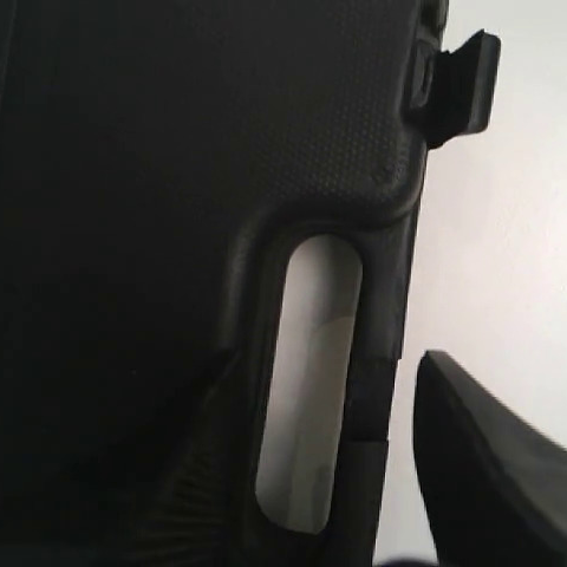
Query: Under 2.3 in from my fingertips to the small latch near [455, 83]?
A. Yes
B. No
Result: B
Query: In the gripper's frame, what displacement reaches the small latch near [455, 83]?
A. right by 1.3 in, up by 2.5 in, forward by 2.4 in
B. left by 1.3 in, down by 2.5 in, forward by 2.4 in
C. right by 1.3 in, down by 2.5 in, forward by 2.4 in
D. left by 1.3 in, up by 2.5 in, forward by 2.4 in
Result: A
